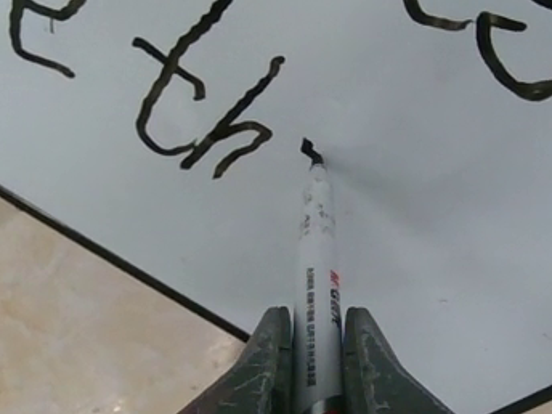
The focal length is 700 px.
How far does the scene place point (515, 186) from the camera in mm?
171

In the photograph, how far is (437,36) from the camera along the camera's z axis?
152mm

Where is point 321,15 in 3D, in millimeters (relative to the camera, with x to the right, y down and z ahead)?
(11, -44, 160)

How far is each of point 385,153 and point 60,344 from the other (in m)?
0.17

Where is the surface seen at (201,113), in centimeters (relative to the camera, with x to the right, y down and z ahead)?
(-2.0, -2.6, 19.4)

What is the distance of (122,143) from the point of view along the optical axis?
0.21 m

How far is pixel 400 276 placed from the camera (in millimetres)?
210

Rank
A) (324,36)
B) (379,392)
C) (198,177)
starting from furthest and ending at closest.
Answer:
(198,177)
(324,36)
(379,392)

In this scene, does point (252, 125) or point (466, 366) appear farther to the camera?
point (466, 366)

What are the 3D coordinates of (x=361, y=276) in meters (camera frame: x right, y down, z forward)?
(0.027, 0.022, 0.216)

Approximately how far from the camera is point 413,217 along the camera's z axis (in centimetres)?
19.1

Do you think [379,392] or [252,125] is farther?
[252,125]

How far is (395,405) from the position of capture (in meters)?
0.09

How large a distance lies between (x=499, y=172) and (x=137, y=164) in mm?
109

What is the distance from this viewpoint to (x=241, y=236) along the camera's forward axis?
22.3 cm

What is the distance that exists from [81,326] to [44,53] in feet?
0.40

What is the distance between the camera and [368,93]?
6.67 inches

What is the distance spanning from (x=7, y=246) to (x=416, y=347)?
159mm

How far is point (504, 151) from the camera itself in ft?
0.54

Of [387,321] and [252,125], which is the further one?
[387,321]

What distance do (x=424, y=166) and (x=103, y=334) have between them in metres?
0.16

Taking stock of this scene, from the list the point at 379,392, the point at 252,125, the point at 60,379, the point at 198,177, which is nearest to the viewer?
the point at 379,392

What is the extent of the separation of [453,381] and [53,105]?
0.522 feet
